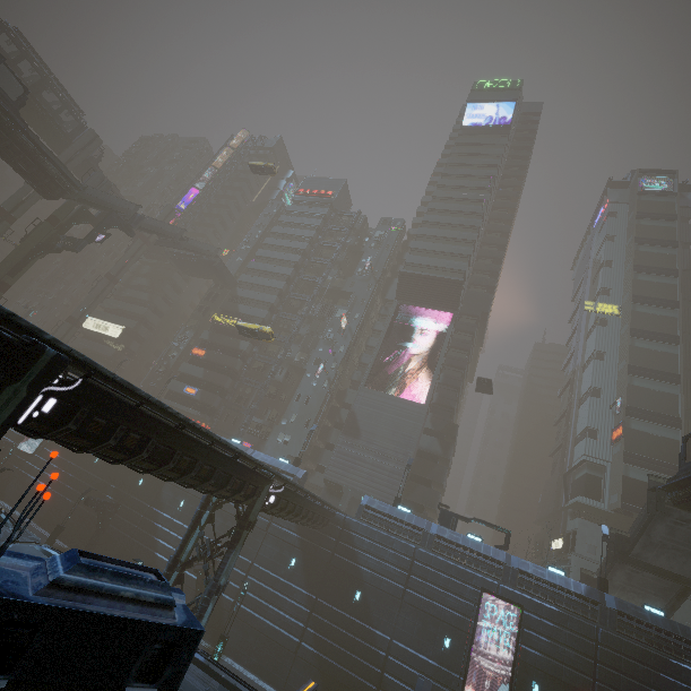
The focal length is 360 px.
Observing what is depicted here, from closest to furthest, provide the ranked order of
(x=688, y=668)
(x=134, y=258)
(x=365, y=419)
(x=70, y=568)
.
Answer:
(x=70, y=568) < (x=688, y=668) < (x=365, y=419) < (x=134, y=258)

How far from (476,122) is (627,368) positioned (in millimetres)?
49798

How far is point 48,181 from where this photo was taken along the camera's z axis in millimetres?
36166

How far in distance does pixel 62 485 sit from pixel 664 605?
55608mm

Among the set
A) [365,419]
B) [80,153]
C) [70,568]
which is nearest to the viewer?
[70,568]

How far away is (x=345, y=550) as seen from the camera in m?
28.8

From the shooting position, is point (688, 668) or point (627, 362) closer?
point (688, 668)

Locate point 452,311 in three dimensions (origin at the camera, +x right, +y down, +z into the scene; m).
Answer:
(15.23, -4.86, 51.15)

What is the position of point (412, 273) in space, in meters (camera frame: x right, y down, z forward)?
(9.69, -10.56, 52.33)

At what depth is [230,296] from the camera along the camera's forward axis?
64.6 metres

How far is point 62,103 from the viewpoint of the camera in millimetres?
49819

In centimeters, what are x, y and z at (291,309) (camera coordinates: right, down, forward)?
(-900, -607, 6001)

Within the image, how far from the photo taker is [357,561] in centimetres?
2825

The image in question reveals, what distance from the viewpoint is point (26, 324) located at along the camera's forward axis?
6825 millimetres

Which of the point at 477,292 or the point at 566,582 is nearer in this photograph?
the point at 566,582

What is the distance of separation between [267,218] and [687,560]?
72.9 metres

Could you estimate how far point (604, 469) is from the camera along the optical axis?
45.0 metres

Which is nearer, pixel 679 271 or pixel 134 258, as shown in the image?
pixel 679 271

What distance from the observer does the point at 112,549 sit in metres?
33.2

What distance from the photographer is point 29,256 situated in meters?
39.9

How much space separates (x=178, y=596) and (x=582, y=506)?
51812 millimetres

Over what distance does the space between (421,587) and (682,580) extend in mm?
18815

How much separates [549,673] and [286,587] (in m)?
18.3
